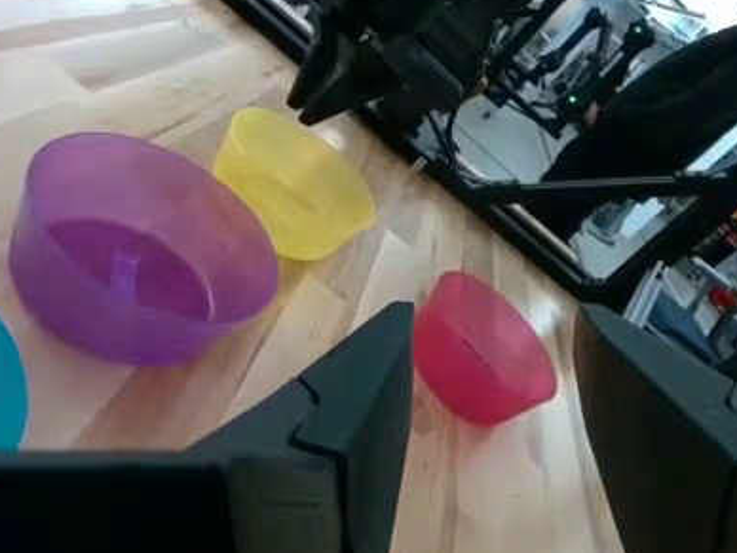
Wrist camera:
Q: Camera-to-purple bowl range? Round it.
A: 32 cm
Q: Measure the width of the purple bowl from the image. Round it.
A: 11 cm
